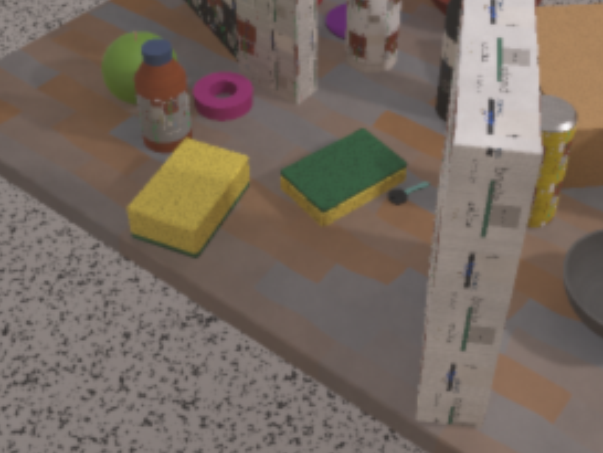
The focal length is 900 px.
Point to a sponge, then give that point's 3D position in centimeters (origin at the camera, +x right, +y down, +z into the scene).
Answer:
(343, 175), at (4.2, -5.1, 91.5)

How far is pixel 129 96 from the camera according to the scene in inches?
39.29

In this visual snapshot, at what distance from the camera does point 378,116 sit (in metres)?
1.020

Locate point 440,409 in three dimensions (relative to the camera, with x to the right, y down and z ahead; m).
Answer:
(0.111, 0.145, 0.737)

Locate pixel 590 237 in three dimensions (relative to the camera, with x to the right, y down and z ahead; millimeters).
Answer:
(267, 11, 826)

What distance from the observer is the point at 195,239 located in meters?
0.857

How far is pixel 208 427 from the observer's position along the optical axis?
1718mm

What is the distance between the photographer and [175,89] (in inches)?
36.40

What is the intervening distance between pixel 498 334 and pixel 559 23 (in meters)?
0.490

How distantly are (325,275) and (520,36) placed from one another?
0.329m

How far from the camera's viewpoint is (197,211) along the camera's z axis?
2.831 feet

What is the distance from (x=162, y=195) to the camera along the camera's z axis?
2.879 feet

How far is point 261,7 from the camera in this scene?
97.1cm
